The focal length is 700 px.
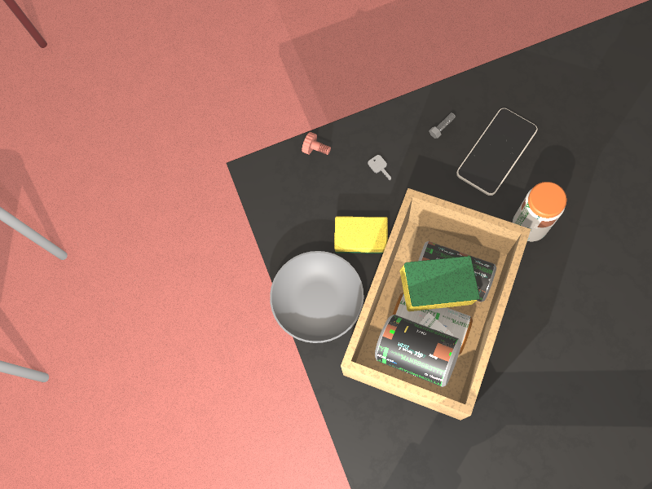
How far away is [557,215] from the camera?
1090mm

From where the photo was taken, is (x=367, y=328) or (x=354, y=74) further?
(x=354, y=74)

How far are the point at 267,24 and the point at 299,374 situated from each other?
1.203m

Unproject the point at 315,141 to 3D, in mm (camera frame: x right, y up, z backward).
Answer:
(-18, 184, -1256)

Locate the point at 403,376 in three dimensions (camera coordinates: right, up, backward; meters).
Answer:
(0.125, -0.214, -1.147)

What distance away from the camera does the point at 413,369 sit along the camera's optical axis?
1.010 metres

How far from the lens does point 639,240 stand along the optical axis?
119.4cm

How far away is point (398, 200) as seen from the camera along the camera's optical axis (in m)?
1.240

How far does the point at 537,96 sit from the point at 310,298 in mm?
556

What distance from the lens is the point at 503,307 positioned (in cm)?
105.3

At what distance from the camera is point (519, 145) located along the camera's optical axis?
124.9 centimetres

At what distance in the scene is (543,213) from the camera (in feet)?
3.548

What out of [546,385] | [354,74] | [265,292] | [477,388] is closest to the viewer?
[477,388]

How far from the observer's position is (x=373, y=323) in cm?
117.6

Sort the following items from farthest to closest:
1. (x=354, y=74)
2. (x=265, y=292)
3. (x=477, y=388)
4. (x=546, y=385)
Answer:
(x=354, y=74)
(x=265, y=292)
(x=546, y=385)
(x=477, y=388)

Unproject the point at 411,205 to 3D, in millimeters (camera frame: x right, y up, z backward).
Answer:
(141, 63, -1151)

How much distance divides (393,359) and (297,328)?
0.691ft

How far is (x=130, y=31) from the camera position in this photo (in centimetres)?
244.9

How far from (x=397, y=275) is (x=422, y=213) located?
11.6 centimetres

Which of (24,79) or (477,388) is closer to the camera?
(477,388)

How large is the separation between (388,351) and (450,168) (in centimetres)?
39.7

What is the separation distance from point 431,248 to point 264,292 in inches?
42.25

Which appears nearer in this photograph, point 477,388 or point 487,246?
point 477,388
